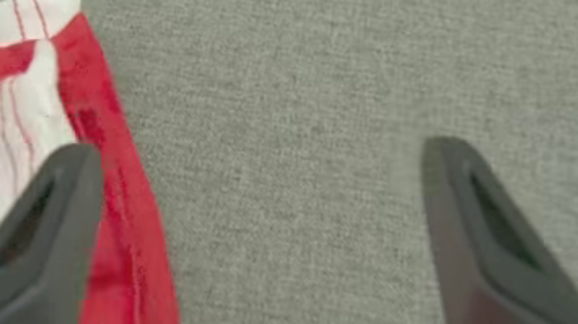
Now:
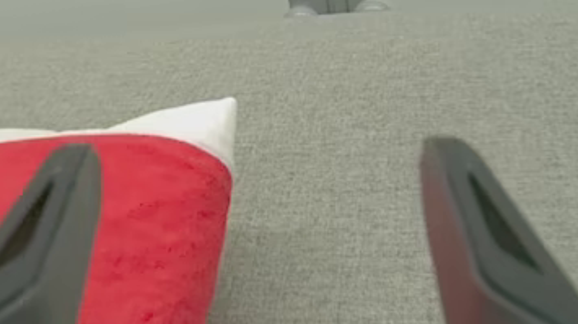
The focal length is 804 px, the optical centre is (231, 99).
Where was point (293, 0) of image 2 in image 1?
out of view
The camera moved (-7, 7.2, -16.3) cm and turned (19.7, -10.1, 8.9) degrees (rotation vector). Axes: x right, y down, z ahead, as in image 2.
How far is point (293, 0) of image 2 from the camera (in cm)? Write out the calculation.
In image 1: out of view, so can't triangulate
Depth ≈ 77.2 cm
